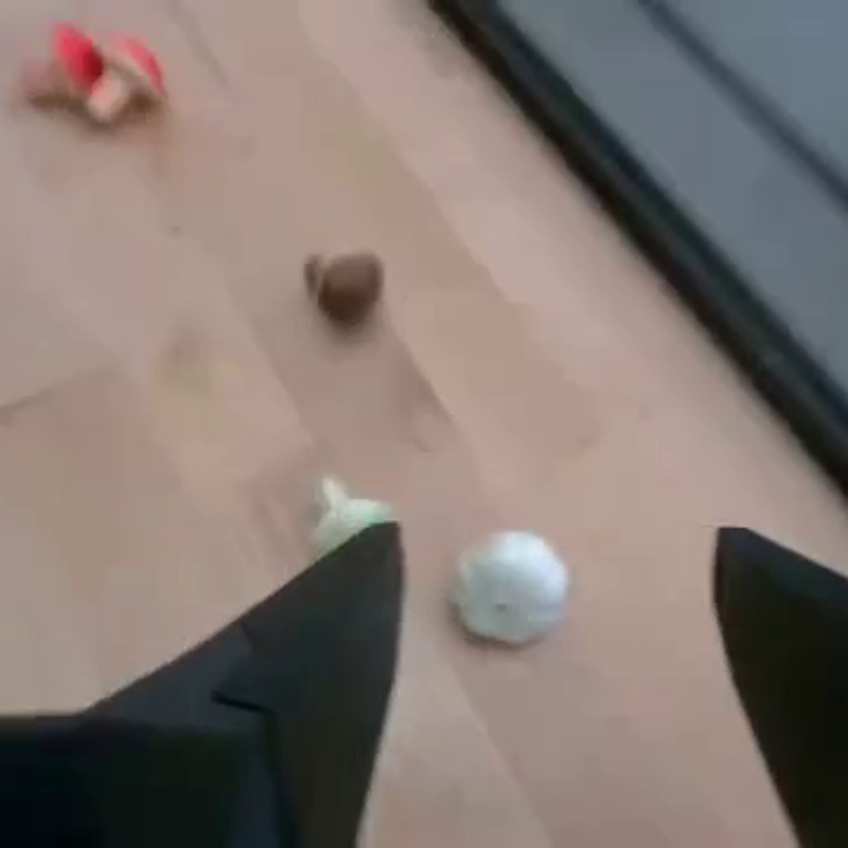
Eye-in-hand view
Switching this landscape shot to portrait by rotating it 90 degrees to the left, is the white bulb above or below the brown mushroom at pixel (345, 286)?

above

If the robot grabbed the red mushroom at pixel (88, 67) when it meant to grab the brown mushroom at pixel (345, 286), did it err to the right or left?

left

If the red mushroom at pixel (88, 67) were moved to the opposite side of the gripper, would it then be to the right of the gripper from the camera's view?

yes

